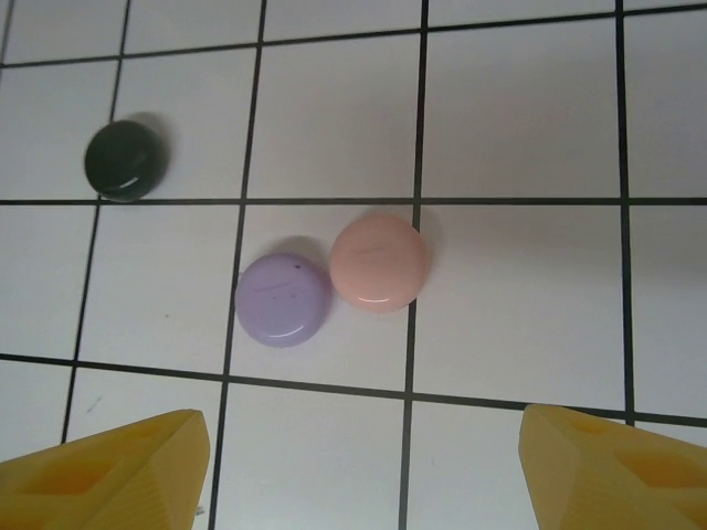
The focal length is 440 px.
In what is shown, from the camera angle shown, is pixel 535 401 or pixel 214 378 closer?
pixel 535 401

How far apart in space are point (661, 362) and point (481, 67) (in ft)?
0.56

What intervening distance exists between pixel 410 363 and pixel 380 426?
35mm

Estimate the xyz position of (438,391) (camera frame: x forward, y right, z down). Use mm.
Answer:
(214, 42, 60)

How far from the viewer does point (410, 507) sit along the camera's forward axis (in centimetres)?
20.8

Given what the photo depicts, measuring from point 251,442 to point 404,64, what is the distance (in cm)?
22.3

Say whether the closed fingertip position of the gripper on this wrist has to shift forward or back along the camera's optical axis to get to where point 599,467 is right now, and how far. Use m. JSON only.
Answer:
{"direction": "back", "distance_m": 0.029}

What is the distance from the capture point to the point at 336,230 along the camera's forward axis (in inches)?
9.35

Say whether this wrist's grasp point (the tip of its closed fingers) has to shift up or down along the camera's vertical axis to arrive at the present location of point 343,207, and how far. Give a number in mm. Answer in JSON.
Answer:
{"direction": "up", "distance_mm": 69}

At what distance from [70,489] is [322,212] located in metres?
0.19

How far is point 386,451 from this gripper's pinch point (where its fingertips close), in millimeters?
134

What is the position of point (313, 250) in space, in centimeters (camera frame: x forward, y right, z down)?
(23.9, -2.2, -1.1)

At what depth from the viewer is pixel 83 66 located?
11.54 inches

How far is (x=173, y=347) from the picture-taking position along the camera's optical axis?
247mm

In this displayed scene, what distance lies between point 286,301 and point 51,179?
0.20 meters

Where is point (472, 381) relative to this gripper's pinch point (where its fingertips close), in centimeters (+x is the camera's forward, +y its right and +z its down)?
(11.8, 5.6, 2.0)

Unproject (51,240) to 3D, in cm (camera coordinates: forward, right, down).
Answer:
(27.7, -19.4, -1.9)

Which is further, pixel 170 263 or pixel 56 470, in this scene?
pixel 170 263

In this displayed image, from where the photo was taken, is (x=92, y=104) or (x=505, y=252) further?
(x=92, y=104)

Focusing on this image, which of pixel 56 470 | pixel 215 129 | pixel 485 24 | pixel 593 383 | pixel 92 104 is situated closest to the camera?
pixel 56 470

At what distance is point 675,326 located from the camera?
0.644 ft

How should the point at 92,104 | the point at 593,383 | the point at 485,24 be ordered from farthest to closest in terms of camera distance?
the point at 92,104 → the point at 485,24 → the point at 593,383

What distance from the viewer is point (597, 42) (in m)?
0.22

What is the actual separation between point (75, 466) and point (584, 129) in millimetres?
242

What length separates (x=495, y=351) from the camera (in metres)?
0.21

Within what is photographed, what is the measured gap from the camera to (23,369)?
0.875ft

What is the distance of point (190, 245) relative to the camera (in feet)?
0.84
